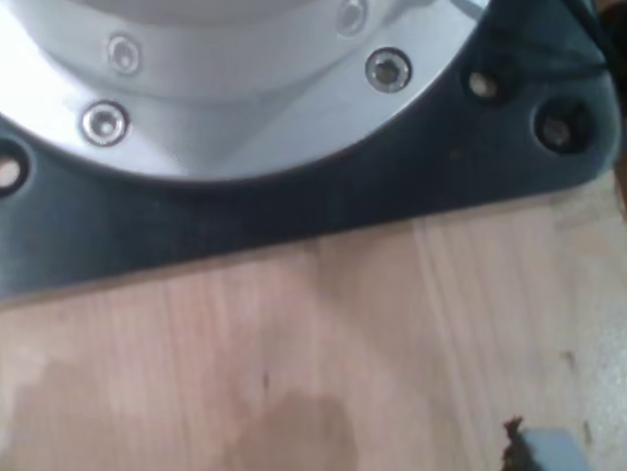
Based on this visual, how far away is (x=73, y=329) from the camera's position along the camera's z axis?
17.9cm

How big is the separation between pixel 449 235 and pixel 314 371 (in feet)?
0.126

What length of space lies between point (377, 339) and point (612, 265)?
0.049 m

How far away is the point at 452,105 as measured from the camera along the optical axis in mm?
185

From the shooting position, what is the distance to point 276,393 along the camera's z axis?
7.13 inches

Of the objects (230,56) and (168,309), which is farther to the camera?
(168,309)

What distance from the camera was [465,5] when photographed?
0.578 feet

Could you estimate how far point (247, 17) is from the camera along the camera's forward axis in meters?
0.142

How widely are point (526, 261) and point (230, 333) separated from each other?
6.1 cm

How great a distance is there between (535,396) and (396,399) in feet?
0.089

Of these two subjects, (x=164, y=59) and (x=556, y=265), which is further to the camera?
(x=556, y=265)

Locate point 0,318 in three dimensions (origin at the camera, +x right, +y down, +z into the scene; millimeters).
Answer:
(-61, 16, 178)

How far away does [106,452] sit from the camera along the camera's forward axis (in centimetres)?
17.7

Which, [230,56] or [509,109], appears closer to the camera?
[230,56]

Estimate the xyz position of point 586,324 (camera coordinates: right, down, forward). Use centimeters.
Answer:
(5.4, 1.8, 18.8)

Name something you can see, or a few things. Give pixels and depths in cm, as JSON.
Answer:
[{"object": "bolted metal flange", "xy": [226, 144], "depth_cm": 17.0}, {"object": "black base plate", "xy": [224, 217], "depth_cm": 17.9}]

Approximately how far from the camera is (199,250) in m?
0.179

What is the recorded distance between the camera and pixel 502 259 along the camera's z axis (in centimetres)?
18.8
